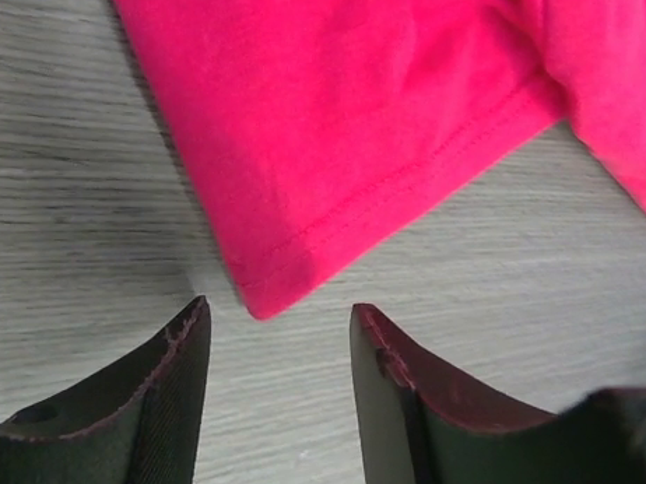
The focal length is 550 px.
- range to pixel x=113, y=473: 66 mm
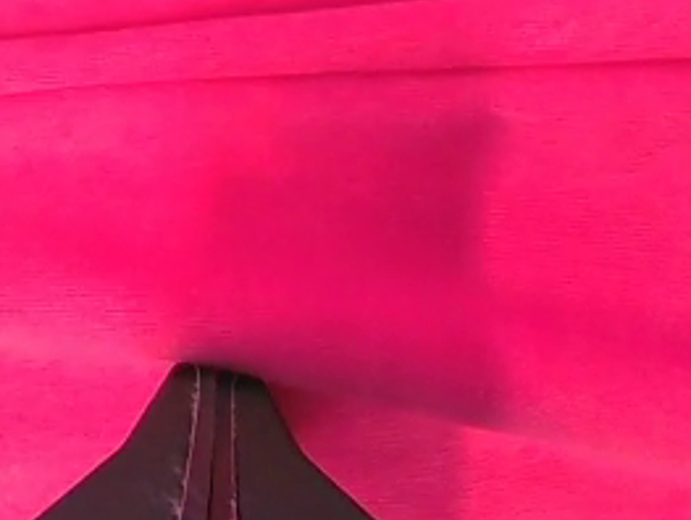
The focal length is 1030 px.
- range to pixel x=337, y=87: 135 mm
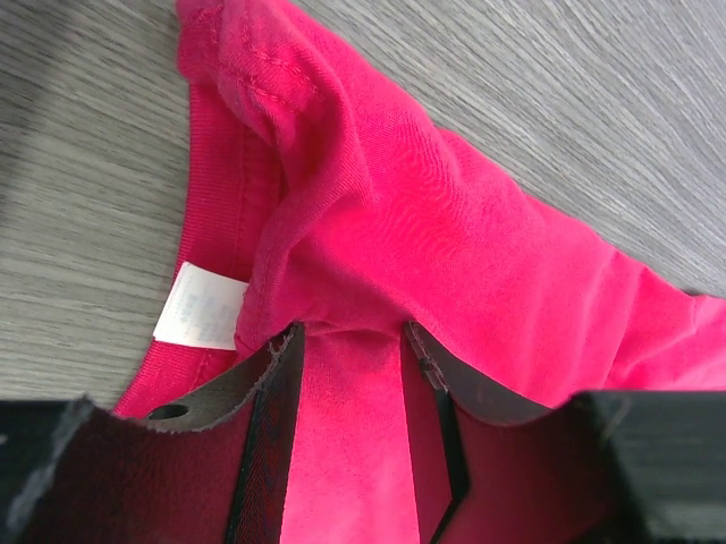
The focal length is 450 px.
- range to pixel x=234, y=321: 141 mm
